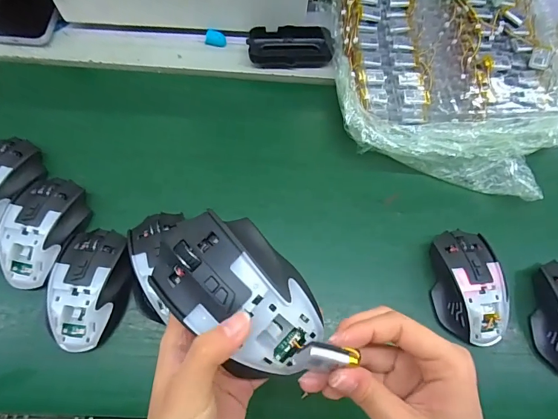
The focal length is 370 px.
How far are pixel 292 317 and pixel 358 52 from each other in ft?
1.202

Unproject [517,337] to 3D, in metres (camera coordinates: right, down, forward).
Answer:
(0.254, 0.136, 0.395)

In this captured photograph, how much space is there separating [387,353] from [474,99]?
1.146 feet

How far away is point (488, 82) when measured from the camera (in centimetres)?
44.8

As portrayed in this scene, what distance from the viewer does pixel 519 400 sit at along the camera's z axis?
1.288 feet

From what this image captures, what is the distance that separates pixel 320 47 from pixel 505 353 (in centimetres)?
42.5

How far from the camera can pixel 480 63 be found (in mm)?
455

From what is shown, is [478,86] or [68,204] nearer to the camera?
[68,204]

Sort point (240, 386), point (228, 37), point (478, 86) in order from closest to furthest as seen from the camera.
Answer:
point (240, 386), point (478, 86), point (228, 37)

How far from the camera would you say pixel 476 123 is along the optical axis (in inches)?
17.10

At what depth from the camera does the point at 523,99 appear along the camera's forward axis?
443 mm

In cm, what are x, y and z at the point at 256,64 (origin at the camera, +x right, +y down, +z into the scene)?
(-3.0, -19.0, 48.9)

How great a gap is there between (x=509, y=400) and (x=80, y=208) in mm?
504

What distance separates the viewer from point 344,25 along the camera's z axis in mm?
474

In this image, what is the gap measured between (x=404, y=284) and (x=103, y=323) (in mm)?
307

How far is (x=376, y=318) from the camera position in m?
0.215

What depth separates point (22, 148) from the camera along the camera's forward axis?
0.419 m

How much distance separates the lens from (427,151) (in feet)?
1.331

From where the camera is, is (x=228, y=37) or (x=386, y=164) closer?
(x=386, y=164)

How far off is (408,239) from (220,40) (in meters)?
0.353

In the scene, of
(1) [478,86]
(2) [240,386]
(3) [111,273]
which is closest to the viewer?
(2) [240,386]

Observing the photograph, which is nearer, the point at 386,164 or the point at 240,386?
the point at 240,386

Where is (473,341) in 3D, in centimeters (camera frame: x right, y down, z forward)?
(19.7, 13.4, 37.6)
